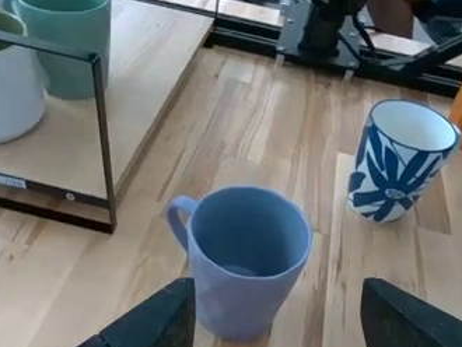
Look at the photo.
1. If you widened the canvas to add room next to the blue-grey mug @ 245,232 on the side away from the teal green mug @ 67,21, which edge would you extend, right or left?
right
2. Suppose the teal green mug @ 67,21 stays put and the pale blue handle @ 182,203 is blown toward it. Would the pale blue handle drift to the right in the photo?
no
